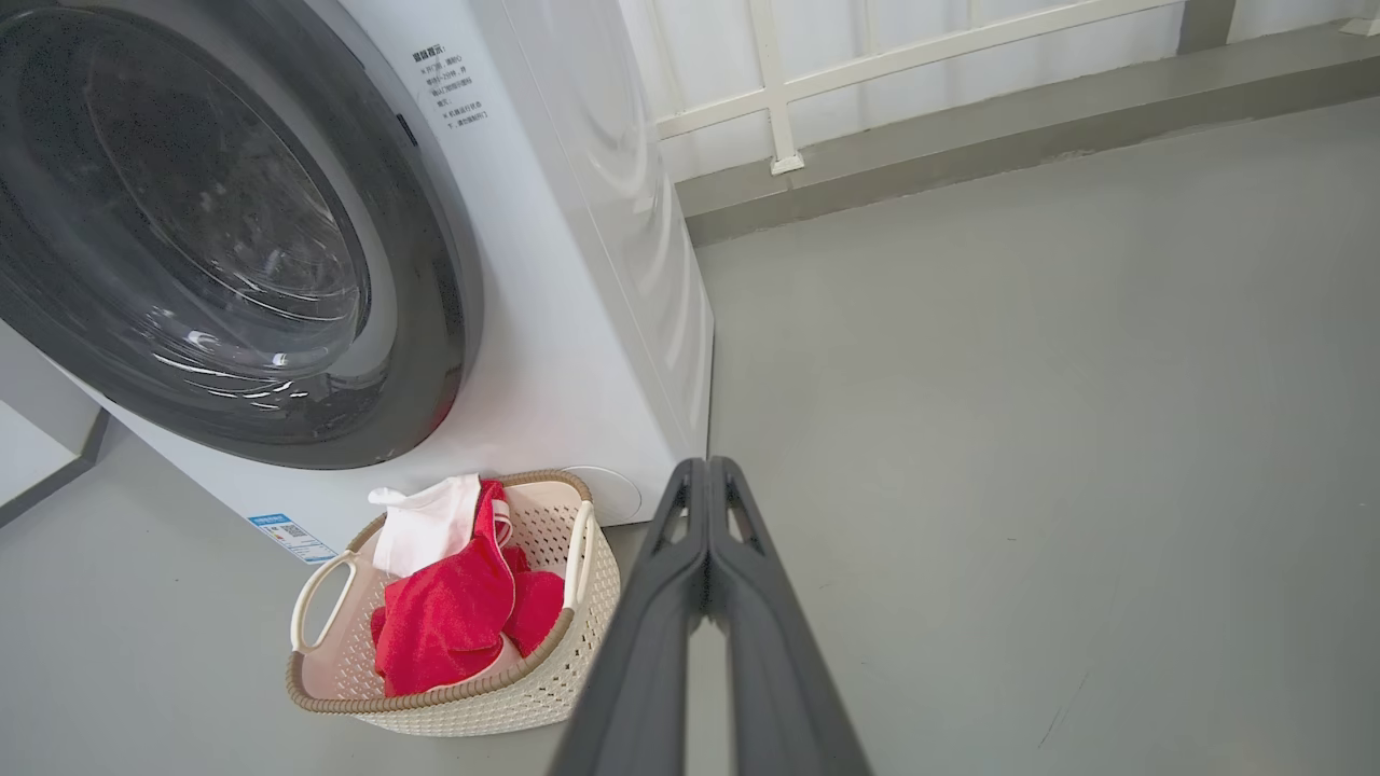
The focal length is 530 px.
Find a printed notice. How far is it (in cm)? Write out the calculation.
Location: (285, 531)
Edges: (261, 515), (325, 560)
Apparent size = sqrt((325 - 261)^2 + (560 - 515)^2) = 78 px
Actual size ≈ 10.4 cm
Distance from the camera = focal length * actual size / apparent size = 530 * 10.4 / 78 = 70.7 cm
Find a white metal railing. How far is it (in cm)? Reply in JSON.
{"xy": [989, 33], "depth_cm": 104.2}
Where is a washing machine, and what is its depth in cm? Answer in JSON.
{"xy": [294, 357], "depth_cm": 52.6}
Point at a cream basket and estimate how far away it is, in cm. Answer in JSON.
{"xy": [520, 698], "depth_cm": 42.6}
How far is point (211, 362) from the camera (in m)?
0.510
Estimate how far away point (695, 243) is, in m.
1.188
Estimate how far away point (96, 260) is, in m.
0.468
